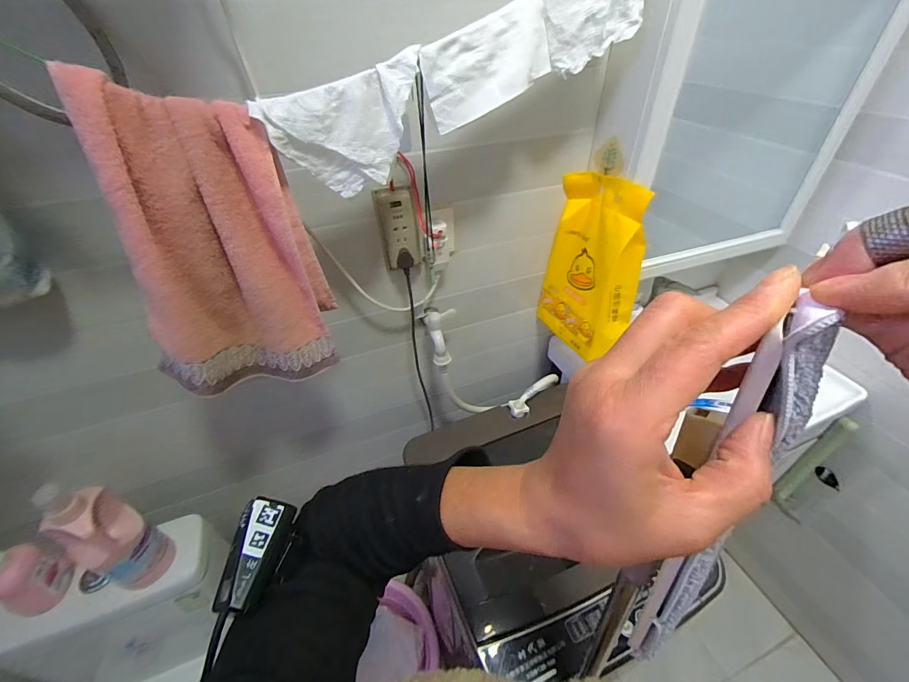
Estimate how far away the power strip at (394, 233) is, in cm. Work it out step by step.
Edge pixels: (386, 188), (403, 269)
Real span ≈ 15.1 cm
Apparent span = √((403 − 386)² + (269 − 188)²) = 83 px
Focal length ≈ 400 px
Distance = focal length × real span / apparent span = 400 × 15.1 / 83 = 72.8 cm
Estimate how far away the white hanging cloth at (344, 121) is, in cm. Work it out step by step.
Edge pixels: (247, 105), (420, 47)
Real span ≈ 23.0 cm
Apparent span = √((420 − 247)² + (105 − 47)²) = 182 px
Distance = focal length × real span / apparent span = 400 × 23.0 / 182 = 50.5 cm
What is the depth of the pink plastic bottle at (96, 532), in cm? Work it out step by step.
Edge pixels: (40, 488), (156, 581)
Real span ≈ 25.0 cm
Apparent span = √((156 − 40)² + (581 − 488)²) = 149 px
Distance = focal length × real span / apparent span = 400 × 25.0 / 149 = 67.1 cm
